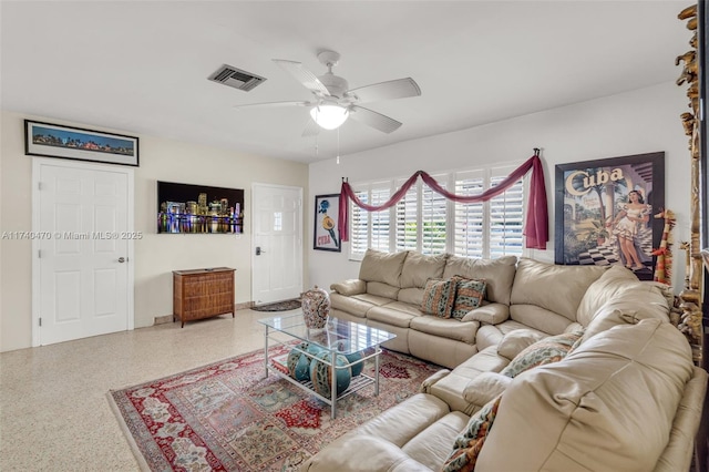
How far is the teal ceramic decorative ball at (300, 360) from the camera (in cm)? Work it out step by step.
Edges: (300, 343), (300, 381)
Real span ~ 32.2 cm
Span in the image = 381 - 343 = 38 px
Focal length ~ 340 px
Distance = focal length * real span / span in the image = 340 * 32.2 / 38 = 288.1 cm
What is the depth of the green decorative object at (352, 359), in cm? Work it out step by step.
Edges: (341, 342), (359, 375)
Real span ~ 32.2 cm
Span in the image = sqrt((359 - 341)**2 + (375 - 342)**2) = 38 px
Distance = focal length * real span / span in the image = 340 * 32.2 / 38 = 288.1 cm
